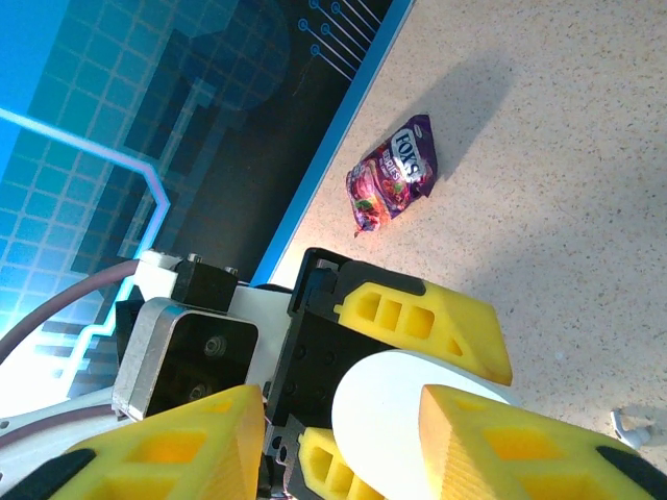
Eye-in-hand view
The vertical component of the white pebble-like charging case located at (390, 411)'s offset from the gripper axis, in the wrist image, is 2 cm down.
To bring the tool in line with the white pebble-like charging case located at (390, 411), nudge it right.
